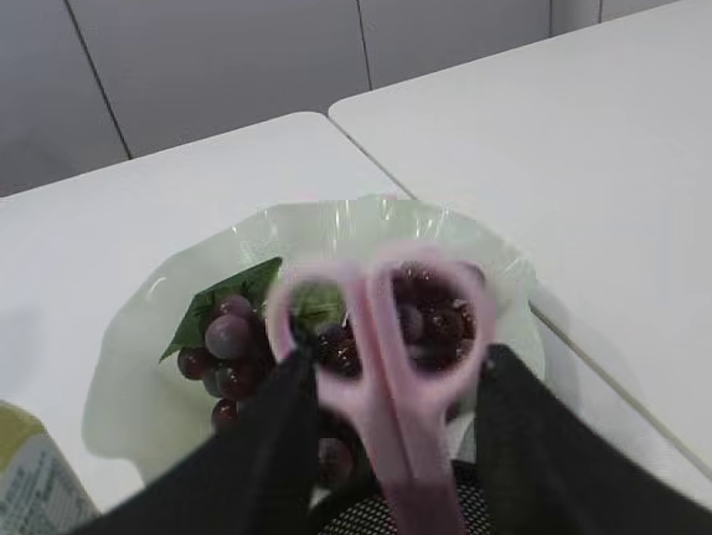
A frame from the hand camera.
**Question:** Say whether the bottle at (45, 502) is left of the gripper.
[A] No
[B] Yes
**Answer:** [B]

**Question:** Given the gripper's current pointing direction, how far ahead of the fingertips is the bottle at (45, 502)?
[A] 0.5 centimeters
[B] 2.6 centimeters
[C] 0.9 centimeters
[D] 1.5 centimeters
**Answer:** [B]

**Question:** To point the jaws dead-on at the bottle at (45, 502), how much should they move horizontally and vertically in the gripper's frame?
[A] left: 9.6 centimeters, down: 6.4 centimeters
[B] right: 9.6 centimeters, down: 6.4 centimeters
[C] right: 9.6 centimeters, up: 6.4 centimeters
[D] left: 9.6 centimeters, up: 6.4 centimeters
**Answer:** [A]

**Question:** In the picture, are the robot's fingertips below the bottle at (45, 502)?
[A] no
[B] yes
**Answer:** [A]

